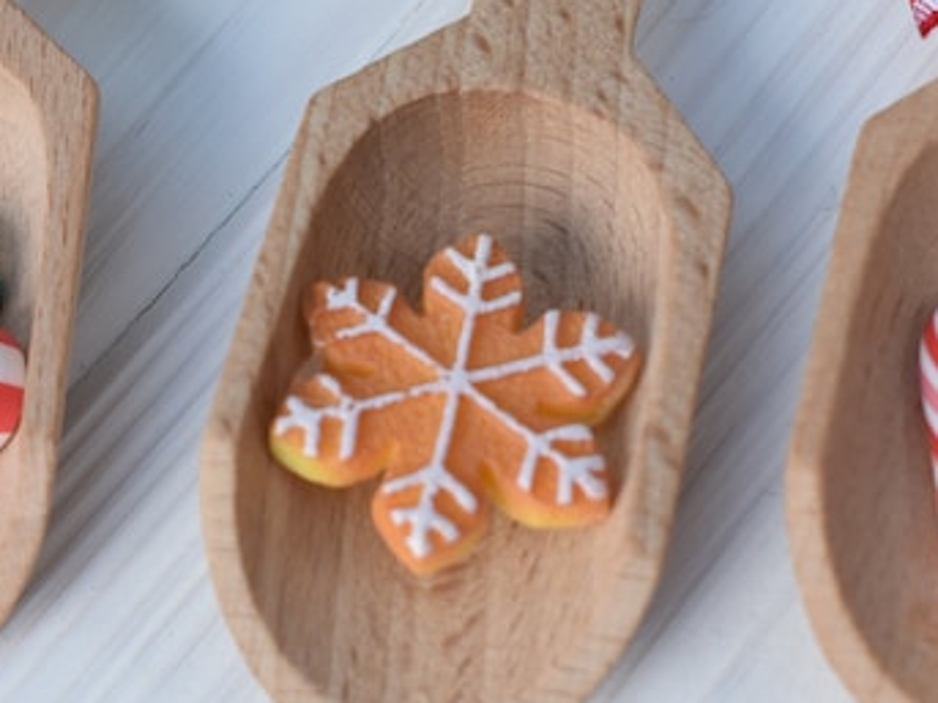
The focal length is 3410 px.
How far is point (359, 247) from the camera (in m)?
0.24
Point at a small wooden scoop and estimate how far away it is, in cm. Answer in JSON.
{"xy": [572, 233], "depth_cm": 24.1}
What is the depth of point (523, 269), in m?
0.24
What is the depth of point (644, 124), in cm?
23.6
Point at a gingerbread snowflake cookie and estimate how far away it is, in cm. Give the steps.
Location: (455, 403)
Edges: (288, 392), (608, 414)
Size in pixels = sqrt((608 - 288)^2 + (414 - 392)^2) = 321 px
Physical size: about 2.2 cm
Distance = focal length * physical size / size in pixels = 3410 * 2.2 / 321 = 23.4 cm
